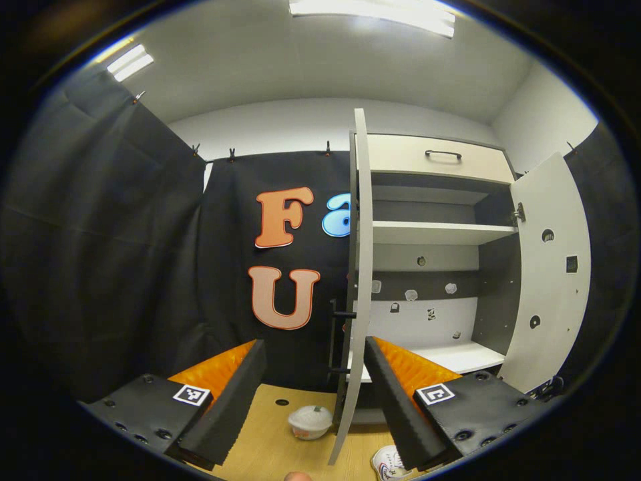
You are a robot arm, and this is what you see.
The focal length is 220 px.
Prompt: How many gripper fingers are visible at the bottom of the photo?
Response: Two fingers

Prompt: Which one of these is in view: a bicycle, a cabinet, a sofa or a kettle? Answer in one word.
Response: Cabinet

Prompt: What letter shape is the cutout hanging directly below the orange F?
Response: A letter U

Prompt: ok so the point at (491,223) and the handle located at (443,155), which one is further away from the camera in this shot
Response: the point at (491,223)

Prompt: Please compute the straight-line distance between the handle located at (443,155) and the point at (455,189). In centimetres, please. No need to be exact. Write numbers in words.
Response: fifteen centimetres

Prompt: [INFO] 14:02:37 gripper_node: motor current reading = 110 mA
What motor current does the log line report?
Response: The log line reports a motor current of 110 mA.

